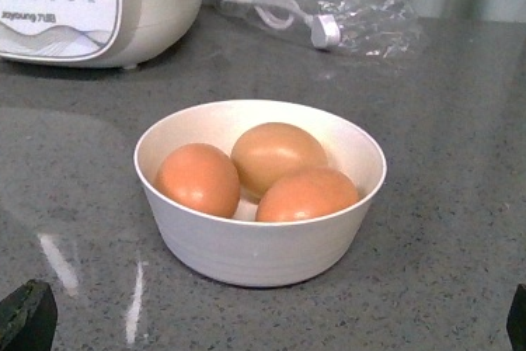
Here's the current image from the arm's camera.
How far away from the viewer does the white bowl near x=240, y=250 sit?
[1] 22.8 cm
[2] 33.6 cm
1
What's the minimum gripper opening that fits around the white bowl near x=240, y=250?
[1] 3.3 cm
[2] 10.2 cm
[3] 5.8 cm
2
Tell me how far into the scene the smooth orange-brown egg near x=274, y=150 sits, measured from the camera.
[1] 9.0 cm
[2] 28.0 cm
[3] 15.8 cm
2
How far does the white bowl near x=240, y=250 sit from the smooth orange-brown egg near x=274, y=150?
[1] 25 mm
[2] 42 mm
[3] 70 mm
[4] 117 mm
3
